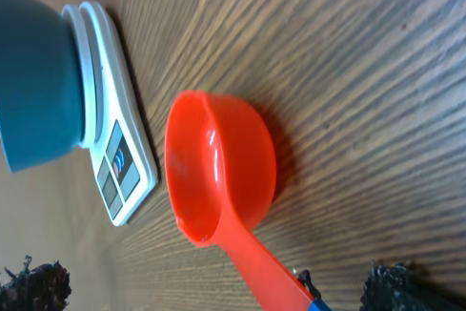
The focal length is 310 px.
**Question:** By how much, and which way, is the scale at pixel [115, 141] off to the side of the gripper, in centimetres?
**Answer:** Probably 8.9 centimetres left.

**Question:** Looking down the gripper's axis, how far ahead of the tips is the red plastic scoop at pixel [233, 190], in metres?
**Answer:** 0.024 metres in the pointing direction.

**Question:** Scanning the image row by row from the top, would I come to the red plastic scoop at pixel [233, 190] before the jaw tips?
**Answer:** Yes.

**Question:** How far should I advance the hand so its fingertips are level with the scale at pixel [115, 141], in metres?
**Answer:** Roughly 0.172 metres ahead of the tips.

